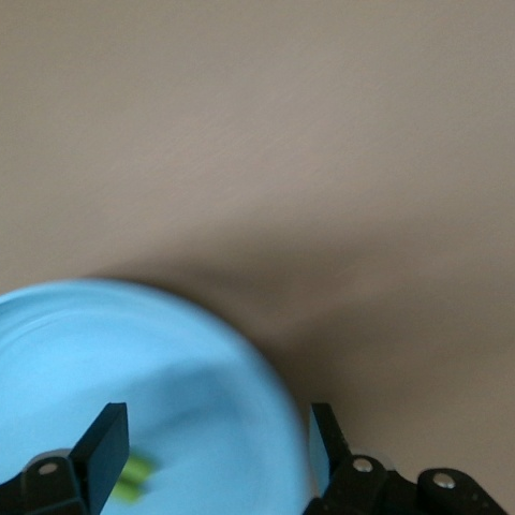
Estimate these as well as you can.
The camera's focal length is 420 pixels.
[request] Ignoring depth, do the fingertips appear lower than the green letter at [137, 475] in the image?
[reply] no
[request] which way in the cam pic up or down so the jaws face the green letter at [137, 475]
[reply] down
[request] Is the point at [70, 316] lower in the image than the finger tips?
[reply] no
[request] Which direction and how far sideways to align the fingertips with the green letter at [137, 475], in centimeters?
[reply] left: 4.4
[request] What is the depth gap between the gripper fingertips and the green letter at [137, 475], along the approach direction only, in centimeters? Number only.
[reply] 4.1
